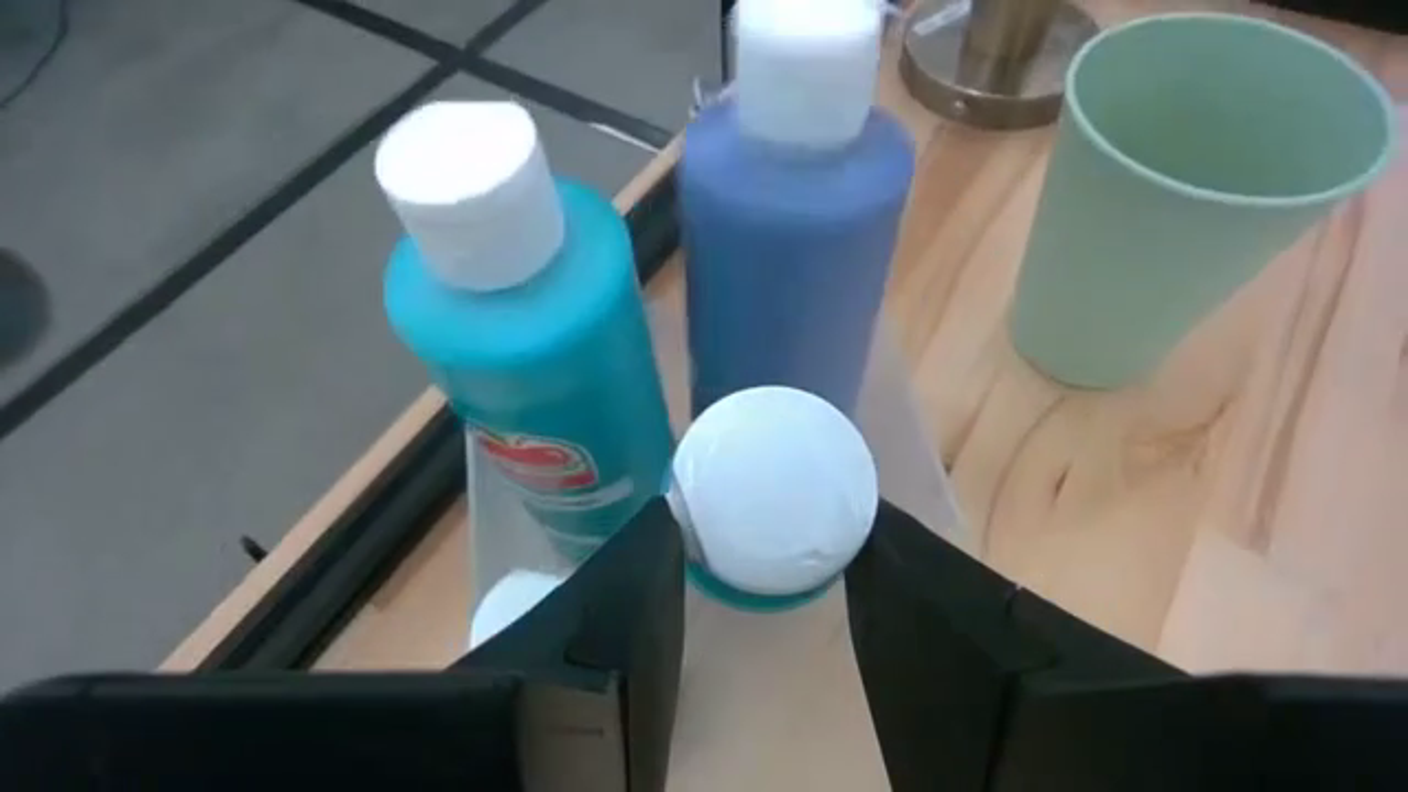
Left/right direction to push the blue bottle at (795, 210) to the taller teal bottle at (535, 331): left.
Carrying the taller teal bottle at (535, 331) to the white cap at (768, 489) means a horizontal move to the right in the frame.
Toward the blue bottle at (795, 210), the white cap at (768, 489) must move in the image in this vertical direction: up.
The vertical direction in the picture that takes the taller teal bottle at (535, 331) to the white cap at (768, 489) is down.
